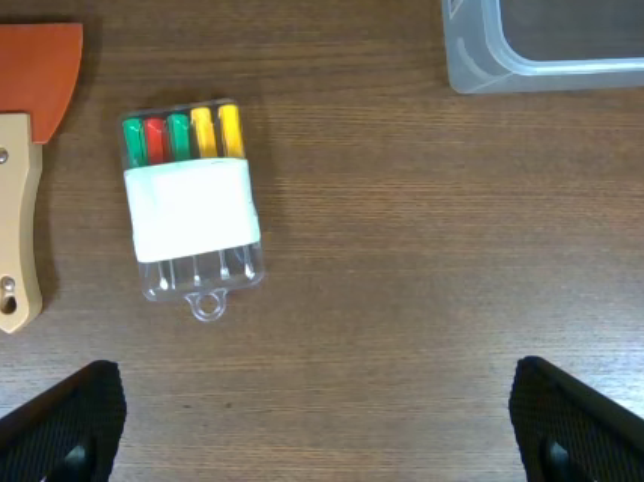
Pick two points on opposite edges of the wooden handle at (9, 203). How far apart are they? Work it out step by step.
Physical size ~ 12.4 cm
Edges: (2, 115), (20, 327)
Size in the image = sqrt((20 - 2)**2 + (327 - 115)**2) = 213 px
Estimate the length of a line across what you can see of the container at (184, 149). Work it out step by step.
Physical size ~ 6.8 cm
Edges: (132, 222), (253, 204)
Size in the image = sqrt((253 - 132)**2 + (222 - 204)**2) = 122 px
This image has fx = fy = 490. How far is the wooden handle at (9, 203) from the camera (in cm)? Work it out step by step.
Depth = focal length * physical size / size in the image = 490 * 12.4 / 213 = 28.5 cm
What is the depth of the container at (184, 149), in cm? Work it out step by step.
Depth = focal length * physical size / size in the image = 490 * 6.8 / 122 = 27.3 cm
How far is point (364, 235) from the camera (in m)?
0.31
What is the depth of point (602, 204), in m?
0.32
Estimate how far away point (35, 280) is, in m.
0.30
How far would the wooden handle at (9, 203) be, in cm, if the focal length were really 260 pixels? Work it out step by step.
Depth = focal length * physical size / size in the image = 260 * 12.4 / 213 = 15.1 cm
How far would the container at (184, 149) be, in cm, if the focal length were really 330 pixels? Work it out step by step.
Depth = focal length * physical size / size in the image = 330 * 6.8 / 122 = 18.4 cm
